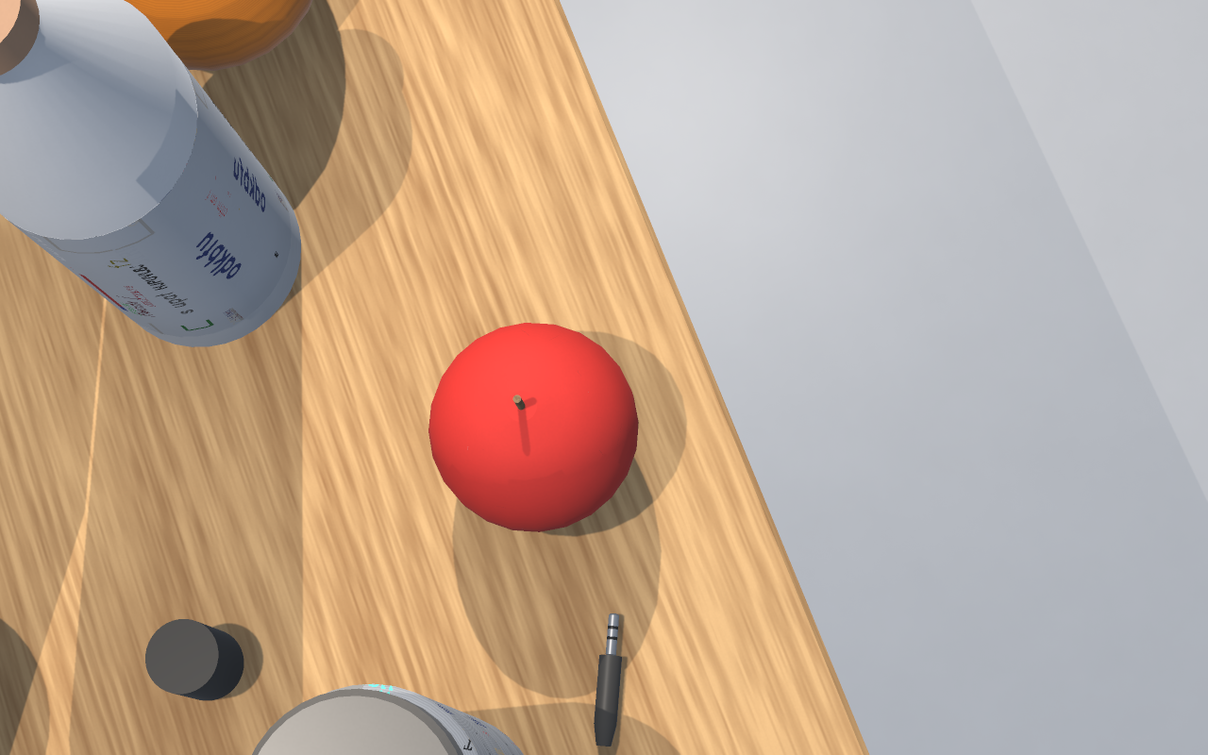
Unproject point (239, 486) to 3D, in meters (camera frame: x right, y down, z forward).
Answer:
(-0.126, 0.038, 0.677)

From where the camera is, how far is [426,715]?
0.51 meters

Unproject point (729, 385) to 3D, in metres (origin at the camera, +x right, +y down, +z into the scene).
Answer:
(0.098, 0.006, 1.536)

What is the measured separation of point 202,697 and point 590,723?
0.422ft

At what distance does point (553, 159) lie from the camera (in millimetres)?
694

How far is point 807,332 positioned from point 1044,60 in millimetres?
295

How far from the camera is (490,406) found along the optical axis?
0.61 m

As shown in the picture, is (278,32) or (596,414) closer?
(596,414)

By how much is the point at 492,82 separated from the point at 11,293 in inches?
7.39

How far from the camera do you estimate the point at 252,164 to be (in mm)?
637

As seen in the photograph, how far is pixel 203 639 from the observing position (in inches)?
24.95

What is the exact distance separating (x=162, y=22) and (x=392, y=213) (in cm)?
10.2

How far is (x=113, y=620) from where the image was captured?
0.67 metres

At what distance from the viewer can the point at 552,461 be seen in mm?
609

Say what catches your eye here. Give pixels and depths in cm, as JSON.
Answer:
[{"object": "cap", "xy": [193, 660], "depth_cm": 63.2}]

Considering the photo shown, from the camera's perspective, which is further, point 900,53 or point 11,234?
point 900,53

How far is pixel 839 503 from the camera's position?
1.51 m

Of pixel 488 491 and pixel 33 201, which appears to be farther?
pixel 488 491
